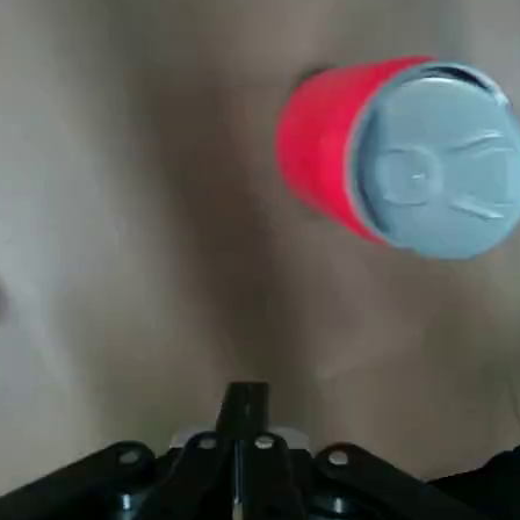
the lid seen at 442,170 real width: 167 mm
depth reading for the lid seen at 442,170: 410 mm
the lid seen at 442,170 to the can seen at 409,149 straight line: 39 mm
the can seen at 409,149 range from camera: 401 mm
